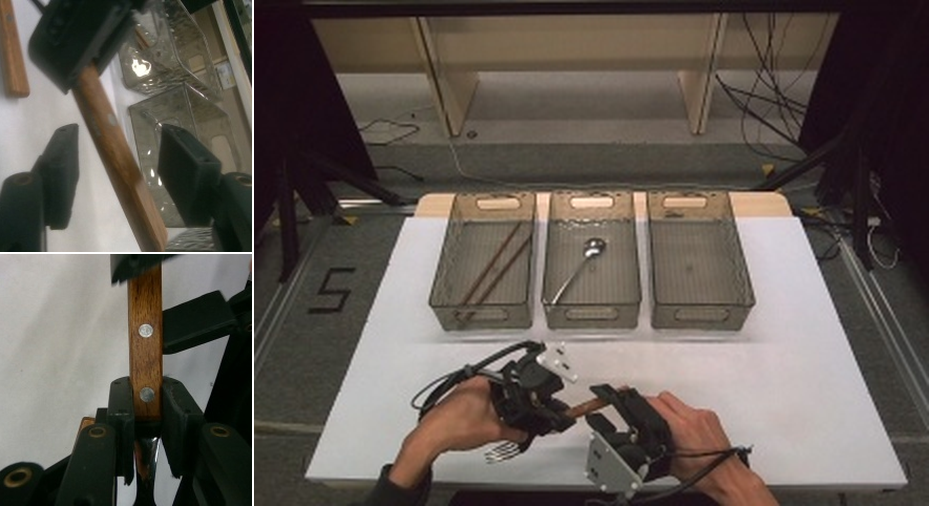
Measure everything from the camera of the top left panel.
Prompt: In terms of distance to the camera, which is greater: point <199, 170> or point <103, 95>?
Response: point <103, 95>

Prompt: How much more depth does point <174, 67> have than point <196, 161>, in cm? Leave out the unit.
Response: 20.0

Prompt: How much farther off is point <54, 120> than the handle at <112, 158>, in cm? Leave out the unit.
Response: 9.2

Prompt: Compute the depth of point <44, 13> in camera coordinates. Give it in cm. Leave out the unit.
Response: 8.2

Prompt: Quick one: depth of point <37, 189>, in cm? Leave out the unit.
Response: 6.1

